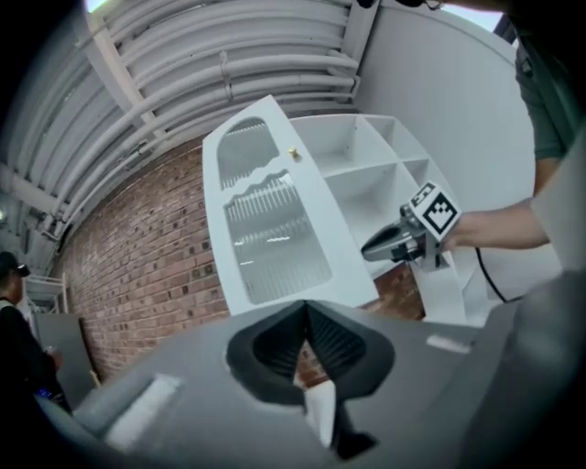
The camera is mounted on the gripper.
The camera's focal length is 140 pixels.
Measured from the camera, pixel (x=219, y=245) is 31 cm away.
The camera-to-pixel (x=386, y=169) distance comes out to 48 cm.
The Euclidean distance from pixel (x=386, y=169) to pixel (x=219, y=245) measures 65 cm.
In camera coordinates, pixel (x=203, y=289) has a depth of 55 cm.
